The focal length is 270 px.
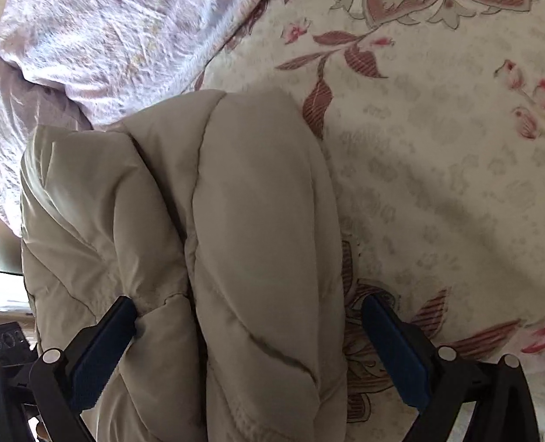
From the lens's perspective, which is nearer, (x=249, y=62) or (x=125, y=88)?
(x=249, y=62)

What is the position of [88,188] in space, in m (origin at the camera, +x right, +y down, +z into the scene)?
(-0.080, -0.014, 0.098)

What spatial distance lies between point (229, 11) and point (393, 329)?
0.274 meters

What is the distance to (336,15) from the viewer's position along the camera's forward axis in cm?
14.2

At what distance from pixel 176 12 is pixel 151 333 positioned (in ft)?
0.923

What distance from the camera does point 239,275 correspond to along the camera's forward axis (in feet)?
0.278

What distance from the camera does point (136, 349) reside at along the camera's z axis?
9.1 cm

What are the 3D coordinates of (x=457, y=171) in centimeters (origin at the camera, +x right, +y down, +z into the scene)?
(7.9, -2.1, 9.3)

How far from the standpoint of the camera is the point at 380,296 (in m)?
0.111

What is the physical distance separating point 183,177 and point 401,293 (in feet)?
0.344

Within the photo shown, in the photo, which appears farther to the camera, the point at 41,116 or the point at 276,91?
the point at 41,116

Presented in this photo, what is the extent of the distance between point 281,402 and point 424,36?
7.08 inches

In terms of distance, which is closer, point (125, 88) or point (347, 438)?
point (347, 438)

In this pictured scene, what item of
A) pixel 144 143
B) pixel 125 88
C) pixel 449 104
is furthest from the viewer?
pixel 125 88

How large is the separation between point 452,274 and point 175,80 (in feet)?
1.018

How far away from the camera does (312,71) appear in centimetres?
15.1

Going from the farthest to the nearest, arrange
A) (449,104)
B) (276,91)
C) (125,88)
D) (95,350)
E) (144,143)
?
1. (125,88)
2. (276,91)
3. (144,143)
4. (449,104)
5. (95,350)

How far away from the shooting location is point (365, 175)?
12.3cm

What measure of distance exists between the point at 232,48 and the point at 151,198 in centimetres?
18.9

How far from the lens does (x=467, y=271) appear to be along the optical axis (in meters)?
0.087

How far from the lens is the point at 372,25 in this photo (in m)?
0.124

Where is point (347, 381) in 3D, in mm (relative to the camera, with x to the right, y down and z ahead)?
(38, 78, 112)

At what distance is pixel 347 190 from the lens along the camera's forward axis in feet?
0.424
